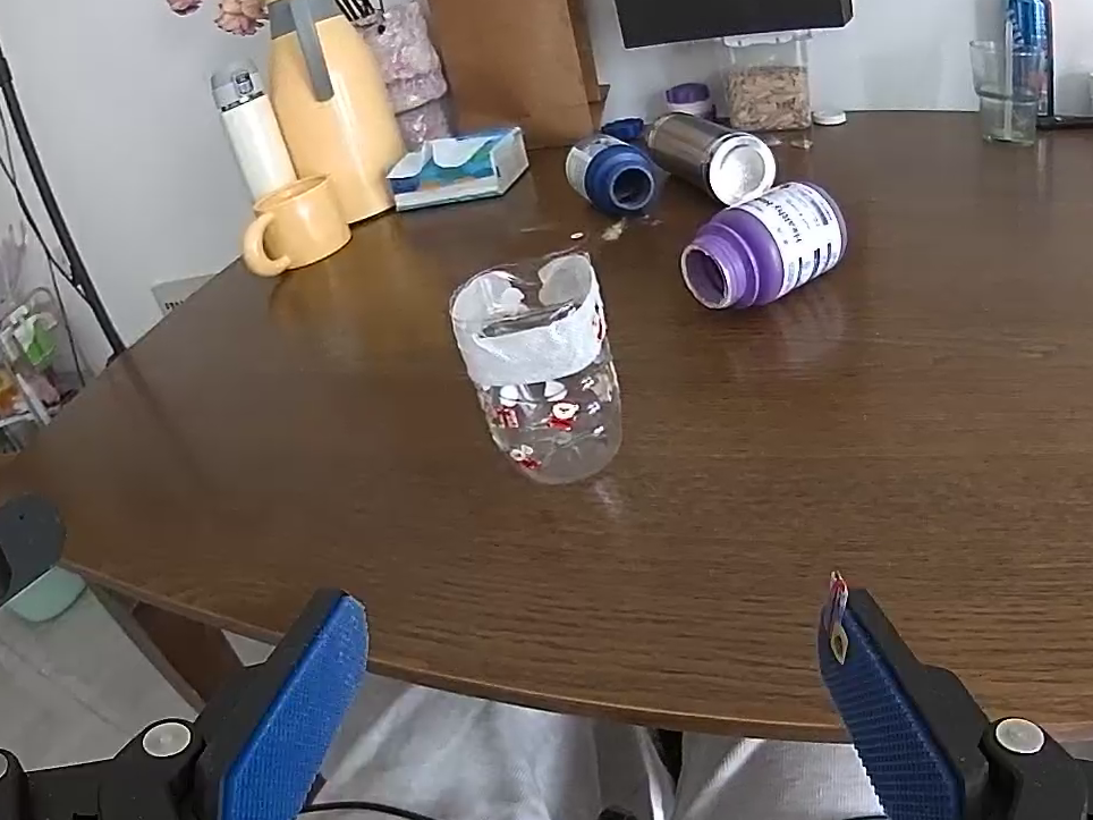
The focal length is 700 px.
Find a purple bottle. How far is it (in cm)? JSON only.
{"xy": [765, 244], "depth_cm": 37.7}
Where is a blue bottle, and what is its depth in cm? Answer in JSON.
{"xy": [612, 172], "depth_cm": 53.9}
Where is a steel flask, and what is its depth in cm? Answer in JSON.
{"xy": [712, 155], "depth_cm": 52.1}
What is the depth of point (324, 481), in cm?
36.1
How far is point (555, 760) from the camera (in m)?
0.332
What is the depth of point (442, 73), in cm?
84.3
